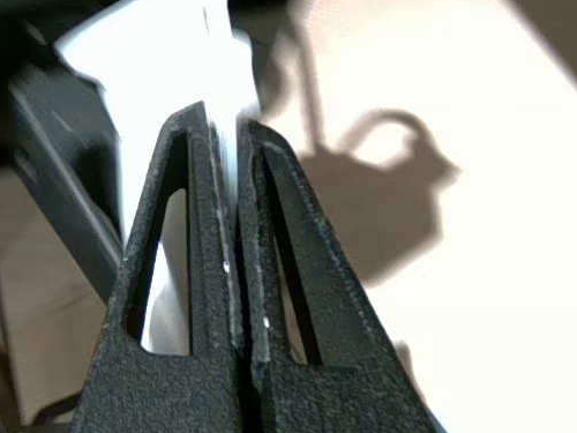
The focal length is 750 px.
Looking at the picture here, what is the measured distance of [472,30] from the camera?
343mm

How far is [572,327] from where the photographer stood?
27.1cm

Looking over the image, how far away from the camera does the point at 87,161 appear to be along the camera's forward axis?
0.528ft

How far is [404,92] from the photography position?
33.9 centimetres

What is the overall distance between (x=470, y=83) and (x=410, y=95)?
25 millimetres

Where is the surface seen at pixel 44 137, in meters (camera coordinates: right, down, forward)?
(-0.058, -0.018, 0.167)

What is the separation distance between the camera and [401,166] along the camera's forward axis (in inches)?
12.66

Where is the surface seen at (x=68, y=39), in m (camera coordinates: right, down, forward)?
(-0.054, -0.043, 0.174)

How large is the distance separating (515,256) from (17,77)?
0.19m

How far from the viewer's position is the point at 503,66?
0.33 meters

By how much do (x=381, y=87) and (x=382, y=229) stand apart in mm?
72

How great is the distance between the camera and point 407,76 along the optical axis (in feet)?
1.12

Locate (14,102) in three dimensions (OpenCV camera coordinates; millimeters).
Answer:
(-70, -29, 179)

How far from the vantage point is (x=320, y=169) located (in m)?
0.34

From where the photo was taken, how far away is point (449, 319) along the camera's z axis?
28.4 cm

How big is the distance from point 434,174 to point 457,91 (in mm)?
41
